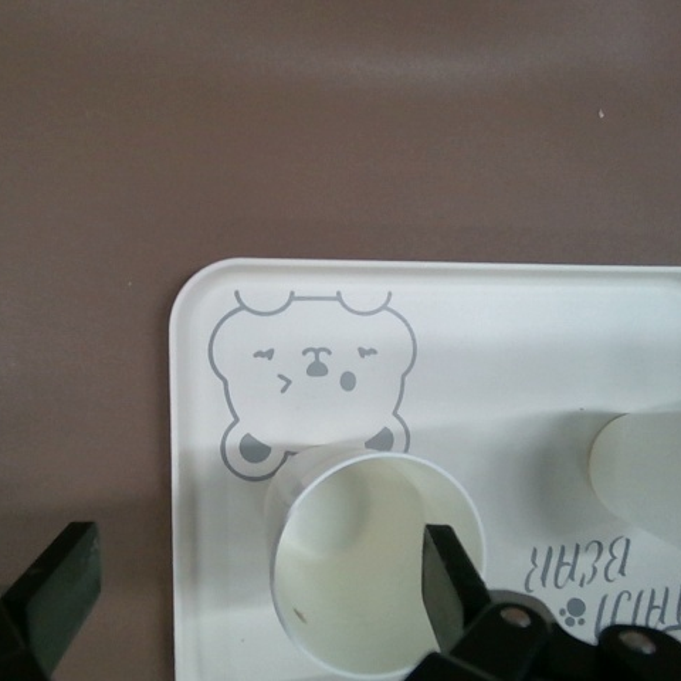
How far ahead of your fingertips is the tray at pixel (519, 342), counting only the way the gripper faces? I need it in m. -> The tray at pixel (519, 342) is 0.131 m ahead.
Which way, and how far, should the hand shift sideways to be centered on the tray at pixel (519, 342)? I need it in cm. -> 12.9 cm to the right to line up with the tray at pixel (519, 342).
